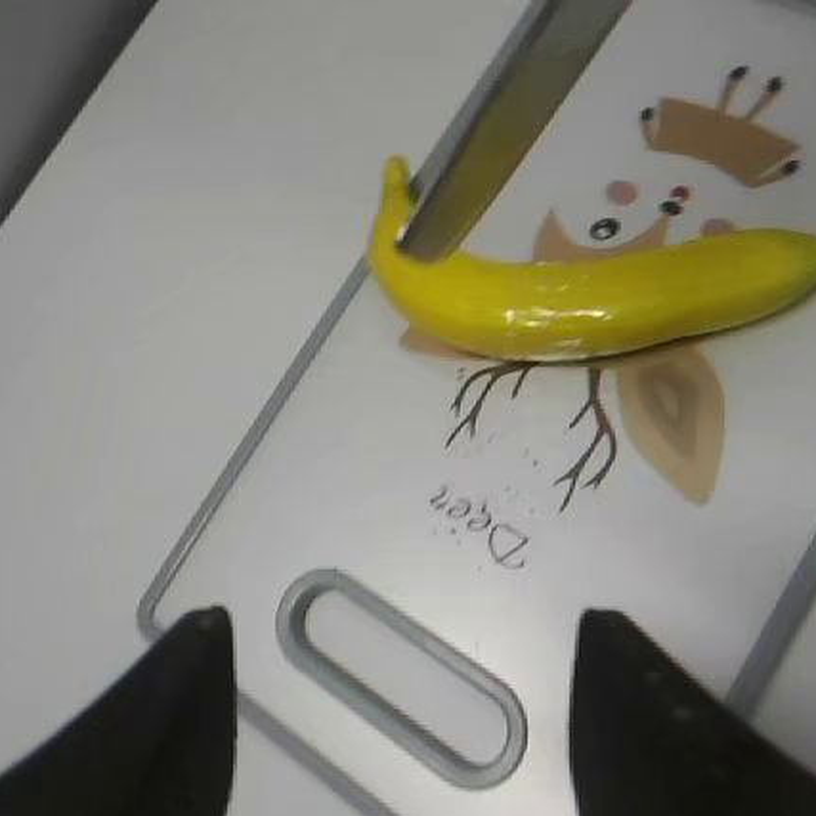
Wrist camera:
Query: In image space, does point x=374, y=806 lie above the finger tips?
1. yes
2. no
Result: 2. no
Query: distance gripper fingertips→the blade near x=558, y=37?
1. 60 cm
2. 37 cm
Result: 2. 37 cm
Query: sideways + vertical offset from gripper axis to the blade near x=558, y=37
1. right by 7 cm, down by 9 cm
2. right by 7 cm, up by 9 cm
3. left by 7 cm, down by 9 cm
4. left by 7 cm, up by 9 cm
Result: 2. right by 7 cm, up by 9 cm
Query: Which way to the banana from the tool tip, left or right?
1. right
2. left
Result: 1. right
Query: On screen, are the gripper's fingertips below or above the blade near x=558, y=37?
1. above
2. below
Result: 2. below
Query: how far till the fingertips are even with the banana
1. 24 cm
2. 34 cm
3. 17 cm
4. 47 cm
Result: 1. 24 cm
